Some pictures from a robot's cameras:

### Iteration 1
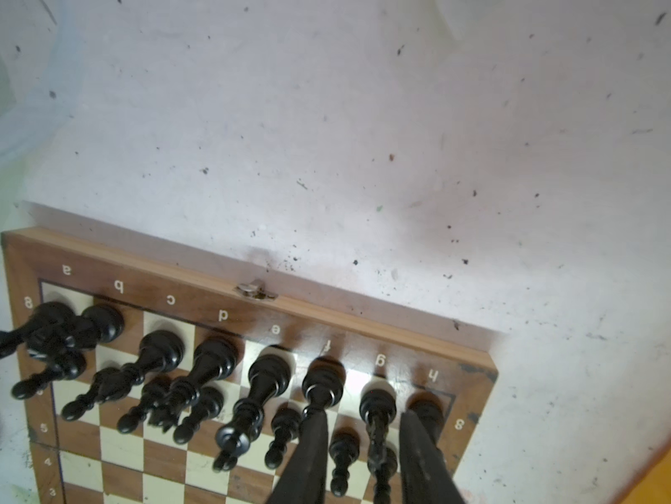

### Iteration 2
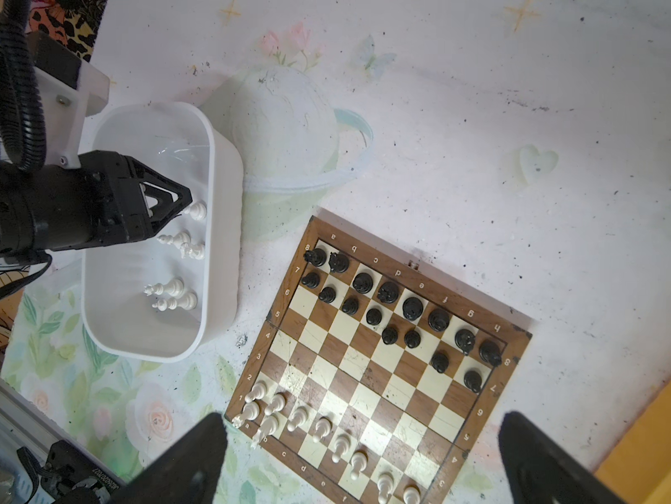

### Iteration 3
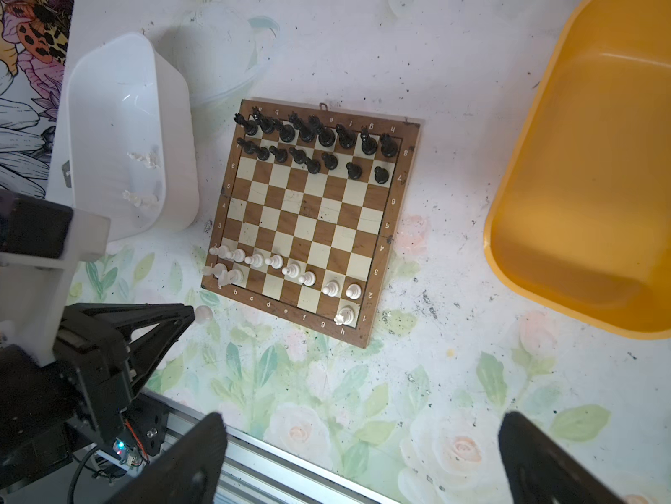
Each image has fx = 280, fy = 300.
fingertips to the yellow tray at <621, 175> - 12.8 inches
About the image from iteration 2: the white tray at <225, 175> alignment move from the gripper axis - left: 5.5 inches, up: 1.3 inches
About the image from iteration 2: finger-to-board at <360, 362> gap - 7.8 inches
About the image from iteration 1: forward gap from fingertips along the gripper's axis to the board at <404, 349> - 1.5 inches
